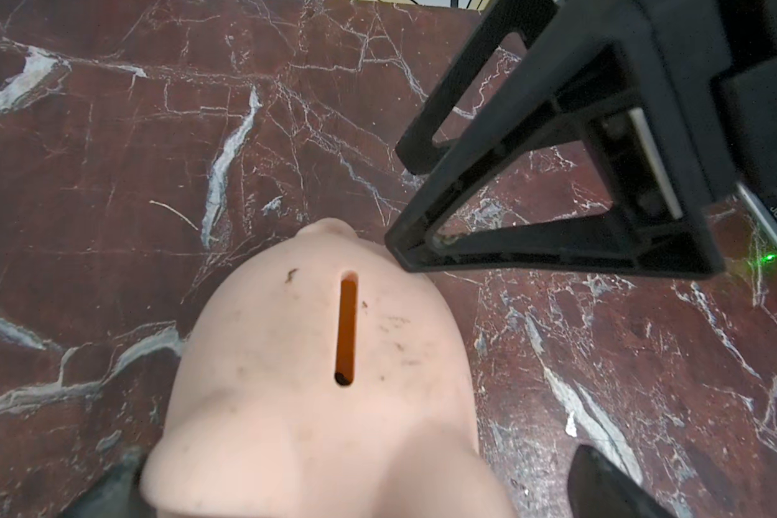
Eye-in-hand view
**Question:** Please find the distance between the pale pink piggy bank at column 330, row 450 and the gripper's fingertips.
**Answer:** 0.7 cm

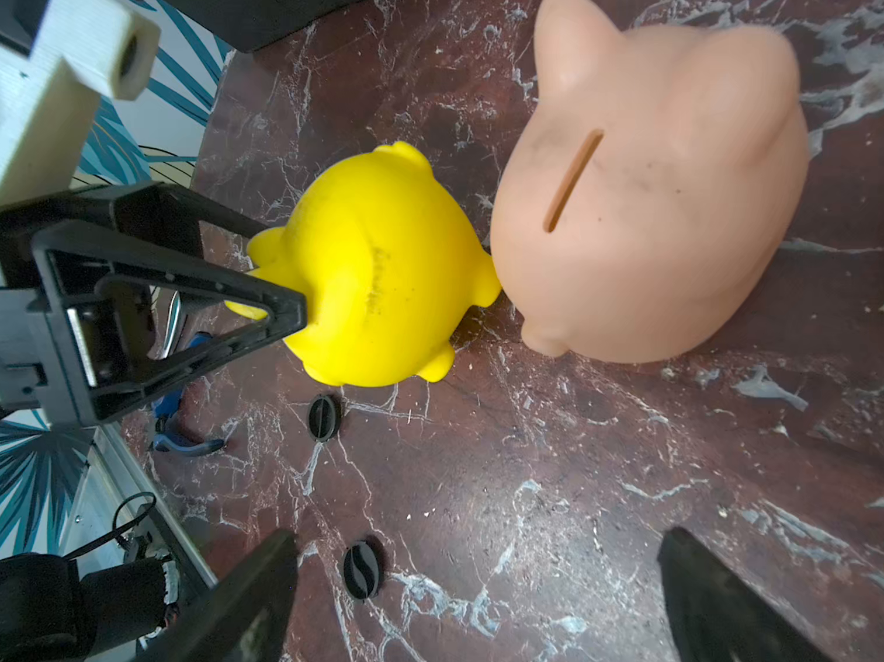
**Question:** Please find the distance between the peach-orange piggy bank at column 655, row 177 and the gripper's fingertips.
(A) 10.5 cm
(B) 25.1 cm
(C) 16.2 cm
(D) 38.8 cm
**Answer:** (A) 10.5 cm

